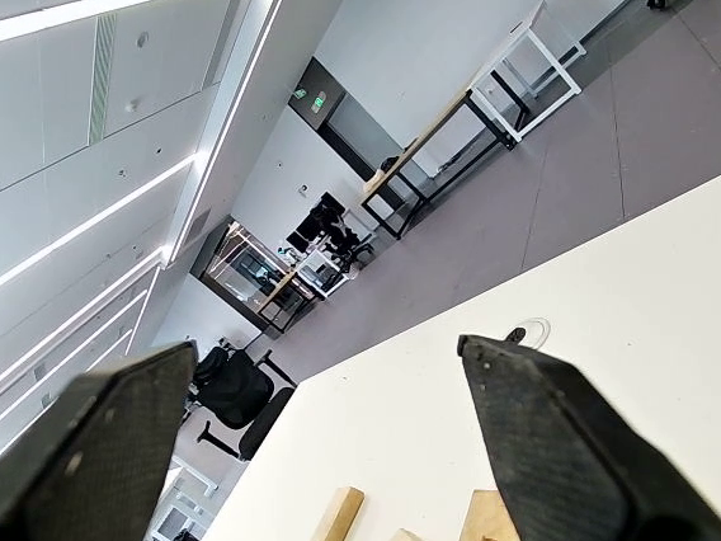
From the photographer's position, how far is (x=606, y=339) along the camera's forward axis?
12.58 inches

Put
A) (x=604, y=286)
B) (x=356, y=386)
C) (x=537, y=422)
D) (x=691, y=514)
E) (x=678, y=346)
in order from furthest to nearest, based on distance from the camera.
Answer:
1. (x=356, y=386)
2. (x=604, y=286)
3. (x=678, y=346)
4. (x=537, y=422)
5. (x=691, y=514)

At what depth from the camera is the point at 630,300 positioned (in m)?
0.331

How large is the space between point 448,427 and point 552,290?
181 mm

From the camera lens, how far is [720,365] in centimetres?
23.8

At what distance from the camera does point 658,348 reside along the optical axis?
0.913 ft

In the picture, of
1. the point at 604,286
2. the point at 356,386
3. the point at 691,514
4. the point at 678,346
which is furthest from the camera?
the point at 356,386

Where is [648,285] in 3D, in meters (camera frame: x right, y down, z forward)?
(0.232, 0.013, 0.327)

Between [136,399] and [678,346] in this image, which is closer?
[136,399]

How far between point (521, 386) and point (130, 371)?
0.073m

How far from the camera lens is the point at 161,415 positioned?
0.075 m

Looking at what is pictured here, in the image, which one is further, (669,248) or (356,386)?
(356,386)

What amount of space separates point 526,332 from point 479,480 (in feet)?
0.528

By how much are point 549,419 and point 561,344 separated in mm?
325

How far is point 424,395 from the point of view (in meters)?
0.475

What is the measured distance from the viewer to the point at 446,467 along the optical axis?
352 millimetres

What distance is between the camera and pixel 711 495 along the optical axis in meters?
0.194

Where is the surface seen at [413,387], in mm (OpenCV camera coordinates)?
(71, 158, 508)

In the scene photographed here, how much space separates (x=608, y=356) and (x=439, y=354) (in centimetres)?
23.0

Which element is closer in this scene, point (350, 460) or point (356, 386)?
point (350, 460)

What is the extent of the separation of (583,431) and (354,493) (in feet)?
1.380

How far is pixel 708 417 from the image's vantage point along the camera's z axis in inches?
8.77

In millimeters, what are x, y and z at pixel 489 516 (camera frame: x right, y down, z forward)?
(86, 164, 249)
